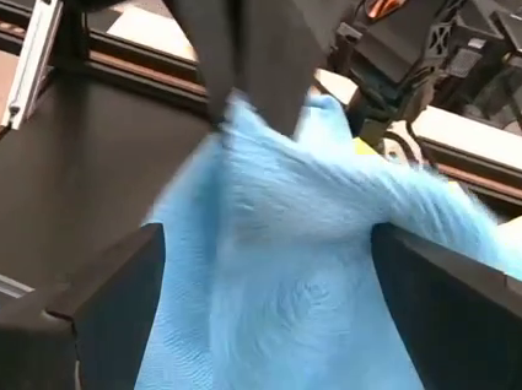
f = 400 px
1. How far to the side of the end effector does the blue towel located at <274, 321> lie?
From here, 0.1 cm to the right.
